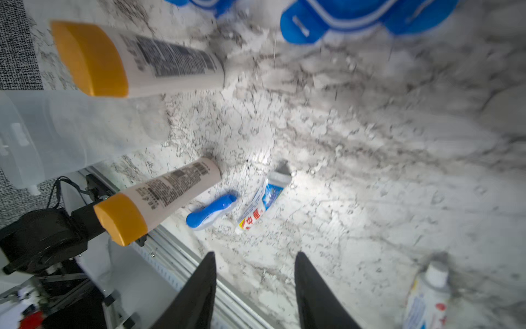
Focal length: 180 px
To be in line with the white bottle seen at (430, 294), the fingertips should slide 14.5cm to the right.
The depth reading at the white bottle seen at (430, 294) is 15.4cm.
